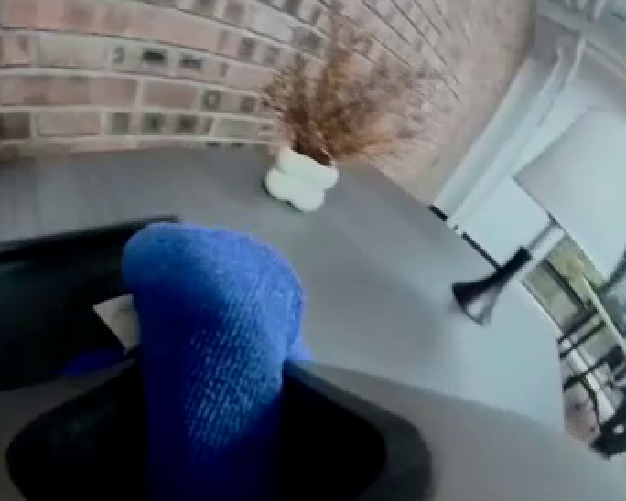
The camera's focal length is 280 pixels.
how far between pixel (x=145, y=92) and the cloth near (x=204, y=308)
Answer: The straight-line distance between pixel (x=145, y=92) and the cloth near (x=204, y=308) is 500 millimetres.
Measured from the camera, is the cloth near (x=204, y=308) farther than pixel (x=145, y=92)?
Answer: Nope
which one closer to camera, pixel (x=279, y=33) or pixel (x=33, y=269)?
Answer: Checking pixel (x=279, y=33) against pixel (x=33, y=269), the one with less depth is pixel (x=33, y=269).
